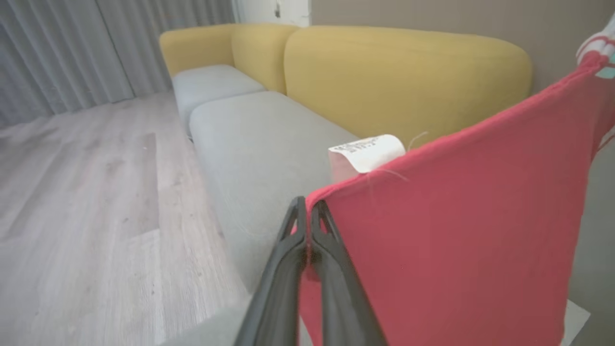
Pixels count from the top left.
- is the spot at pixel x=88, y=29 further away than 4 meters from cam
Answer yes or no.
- no
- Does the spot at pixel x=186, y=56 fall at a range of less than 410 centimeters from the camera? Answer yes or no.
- yes
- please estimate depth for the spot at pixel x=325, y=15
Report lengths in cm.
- 141.6 centimeters
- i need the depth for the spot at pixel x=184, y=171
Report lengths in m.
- 1.448 meters
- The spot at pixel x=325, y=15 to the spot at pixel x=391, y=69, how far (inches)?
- 37.5 inches
